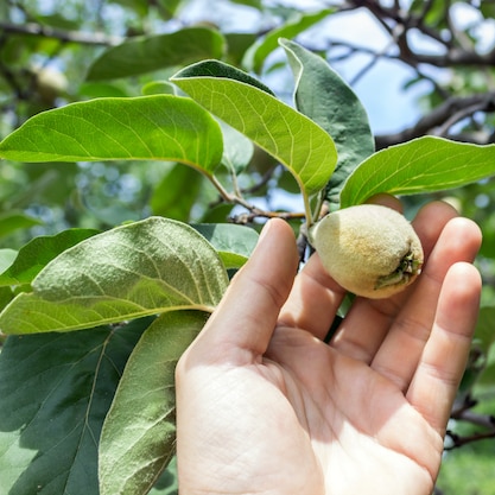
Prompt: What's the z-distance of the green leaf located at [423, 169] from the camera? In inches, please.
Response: around 15.7 inches

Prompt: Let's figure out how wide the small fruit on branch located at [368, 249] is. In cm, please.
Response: around 3.1 centimeters

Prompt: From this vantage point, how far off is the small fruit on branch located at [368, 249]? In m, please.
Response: around 0.381 meters

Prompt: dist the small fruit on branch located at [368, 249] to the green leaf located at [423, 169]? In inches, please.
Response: around 1.5 inches

